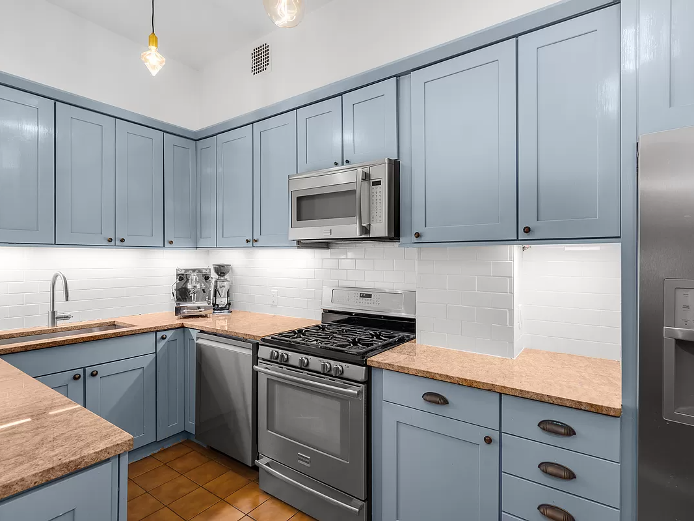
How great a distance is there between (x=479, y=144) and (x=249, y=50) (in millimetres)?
2527

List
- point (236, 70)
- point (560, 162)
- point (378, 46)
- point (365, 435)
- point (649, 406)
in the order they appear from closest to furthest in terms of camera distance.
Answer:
1. point (649, 406)
2. point (560, 162)
3. point (365, 435)
4. point (378, 46)
5. point (236, 70)

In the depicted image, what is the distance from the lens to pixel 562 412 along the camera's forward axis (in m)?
1.40

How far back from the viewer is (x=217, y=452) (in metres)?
2.90

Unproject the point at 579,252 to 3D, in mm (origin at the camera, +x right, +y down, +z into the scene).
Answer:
(1196, -42, 1911)

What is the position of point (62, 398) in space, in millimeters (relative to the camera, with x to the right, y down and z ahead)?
(-985, 478, 1369)

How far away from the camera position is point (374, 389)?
6.34ft

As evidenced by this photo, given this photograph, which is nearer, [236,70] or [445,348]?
[445,348]

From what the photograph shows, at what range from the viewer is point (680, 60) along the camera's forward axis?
124cm

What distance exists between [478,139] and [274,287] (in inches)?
84.3

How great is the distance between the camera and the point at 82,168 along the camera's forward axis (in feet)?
9.24

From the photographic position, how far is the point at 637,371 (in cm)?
129

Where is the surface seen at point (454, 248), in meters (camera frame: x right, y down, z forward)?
(0.61, -0.07, 2.14)

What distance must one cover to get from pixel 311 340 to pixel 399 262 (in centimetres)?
79

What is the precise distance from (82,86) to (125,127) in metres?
0.45

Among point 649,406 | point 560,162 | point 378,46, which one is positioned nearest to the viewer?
point 649,406

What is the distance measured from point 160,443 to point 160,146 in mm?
2367

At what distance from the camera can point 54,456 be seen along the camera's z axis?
0.99m

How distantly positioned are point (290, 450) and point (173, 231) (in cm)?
213

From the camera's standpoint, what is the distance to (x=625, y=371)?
133 centimetres

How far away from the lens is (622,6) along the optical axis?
1.37 m

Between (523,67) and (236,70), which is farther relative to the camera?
(236,70)

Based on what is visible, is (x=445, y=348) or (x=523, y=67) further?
(x=445, y=348)
